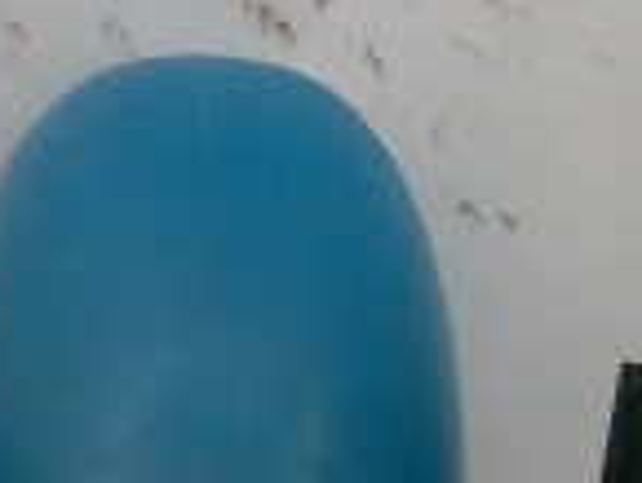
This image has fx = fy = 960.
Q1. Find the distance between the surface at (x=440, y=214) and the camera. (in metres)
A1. Approx. 0.259 m.

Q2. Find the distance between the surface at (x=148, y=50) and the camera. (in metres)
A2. Approx. 0.239 m.

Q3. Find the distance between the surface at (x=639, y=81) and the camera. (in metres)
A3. Approx. 0.263 m.

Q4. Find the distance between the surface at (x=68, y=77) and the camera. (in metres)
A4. Approx. 0.236 m.

